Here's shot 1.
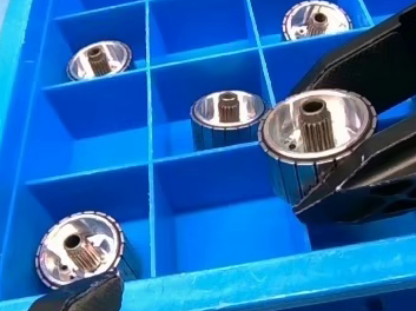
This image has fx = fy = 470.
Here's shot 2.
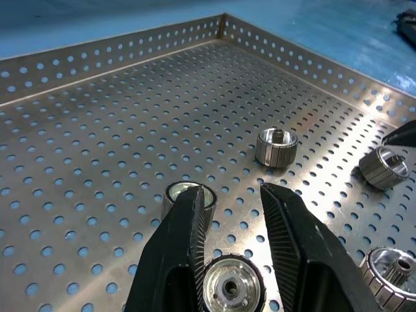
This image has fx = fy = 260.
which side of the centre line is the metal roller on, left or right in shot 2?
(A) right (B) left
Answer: A
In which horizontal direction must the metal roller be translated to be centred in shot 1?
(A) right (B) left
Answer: B
